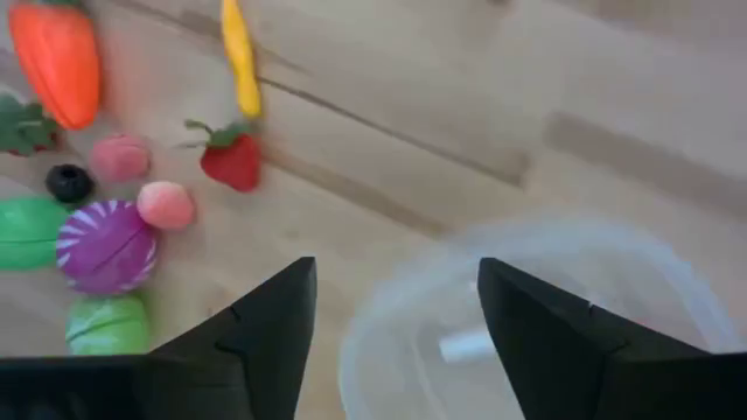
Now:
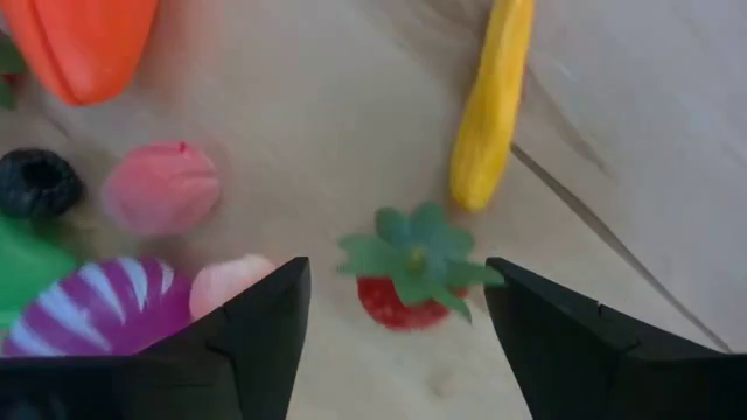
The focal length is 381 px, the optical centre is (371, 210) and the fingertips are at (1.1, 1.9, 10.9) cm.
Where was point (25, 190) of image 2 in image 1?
[62, 179]
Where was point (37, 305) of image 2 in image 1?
[60, 232]
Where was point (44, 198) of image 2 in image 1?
[71, 183]
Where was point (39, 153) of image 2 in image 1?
[66, 165]
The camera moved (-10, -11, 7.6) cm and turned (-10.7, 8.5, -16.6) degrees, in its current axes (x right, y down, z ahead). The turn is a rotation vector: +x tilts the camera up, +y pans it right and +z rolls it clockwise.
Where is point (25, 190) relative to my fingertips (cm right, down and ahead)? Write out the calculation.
In image 1: (62, 179)
Lens distortion: small
Without the rotation = (62, 179) rotated by (10.7, -8.5, 16.6) degrees = (-30, -22)
Shift in y = -22 - 190 = -212 px
Pixels from centre = -22 - 210 = -232 px
Depth = (focal length · move down - pixels from centre · move ahead) / shift = (381 · (-11) - (-232) · 7.6) / (-212) = (-4191 - (-1763.2)) / (-212) = -2427.8 / (-212) = 11.5 cm
Right of the camera ≈ -10.6 cm
Down from the camera ≈ -0.6 cm
From the fingertips = (right, down, depth) - fingertips = (-10.6, -0.6, 11.5) - (1.1, 1.9, 10.9) = (-11.7, -2.5, 0.6) cm
Is that point where the fingertips would close? no
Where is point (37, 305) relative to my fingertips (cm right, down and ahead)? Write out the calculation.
In image 1: (60, 232)
Lens distortion: small
Without the rotation = (60, 232) rotated by (10.7, -8.5, 16.6) degrees = (-41, 43)
Shift in y = 43 - 305 = -262 px
Pixels from centre = 43 - 210 = -167 px
Depth = (focal length · move down - pixels from centre · move ahead) / shift = (381 · (-11) - (-167) · 7.6) / (-262) = (-4191 - (-1269.2)) / (-262) = -2921.8 / (-262) = 11.2 cm
Right of the camera ≈ -10.0 cm
Down from the camera ≈ 2.8 cm
From the fingertips = (right, down, depth) - fingertips = (-10.0, 2.8, 11.2) - (1.1, 1.9, 10.9) = (-11.1, 0.9, 0.3) cm
Is that point where the fingertips would close? no
